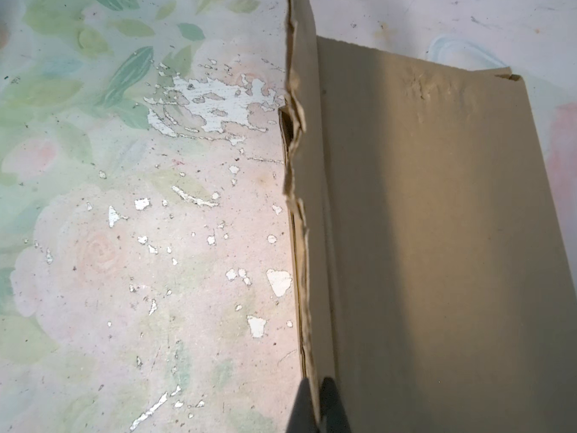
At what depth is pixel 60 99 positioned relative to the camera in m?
0.27

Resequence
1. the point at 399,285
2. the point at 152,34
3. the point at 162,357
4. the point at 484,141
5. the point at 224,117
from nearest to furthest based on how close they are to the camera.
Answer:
the point at 399,285, the point at 484,141, the point at 162,357, the point at 224,117, the point at 152,34

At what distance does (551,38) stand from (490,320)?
10.81 inches

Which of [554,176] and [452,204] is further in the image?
[554,176]

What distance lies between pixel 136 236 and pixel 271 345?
0.440 feet

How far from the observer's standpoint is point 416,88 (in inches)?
6.72

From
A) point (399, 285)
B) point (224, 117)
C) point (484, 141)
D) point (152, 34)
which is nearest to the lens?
point (399, 285)

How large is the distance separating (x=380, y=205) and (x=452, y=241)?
46 millimetres

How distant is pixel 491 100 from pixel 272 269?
18.9cm

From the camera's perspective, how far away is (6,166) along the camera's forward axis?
262 mm

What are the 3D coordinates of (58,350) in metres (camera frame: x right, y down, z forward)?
(-0.169, 0.094, 0.228)

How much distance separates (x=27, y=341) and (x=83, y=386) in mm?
54

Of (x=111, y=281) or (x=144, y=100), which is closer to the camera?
(x=111, y=281)

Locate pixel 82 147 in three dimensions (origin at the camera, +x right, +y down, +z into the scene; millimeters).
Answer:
(-171, -53, 261)

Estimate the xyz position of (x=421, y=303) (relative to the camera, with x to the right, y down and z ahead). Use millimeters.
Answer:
(69, 42, 142)

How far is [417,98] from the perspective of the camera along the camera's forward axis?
0.555 ft

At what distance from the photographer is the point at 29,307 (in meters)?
0.24

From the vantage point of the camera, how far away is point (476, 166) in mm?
167

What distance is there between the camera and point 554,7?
0.867ft

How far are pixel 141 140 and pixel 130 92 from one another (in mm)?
45

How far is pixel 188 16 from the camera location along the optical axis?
0.28 meters

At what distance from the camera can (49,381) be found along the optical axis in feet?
0.73
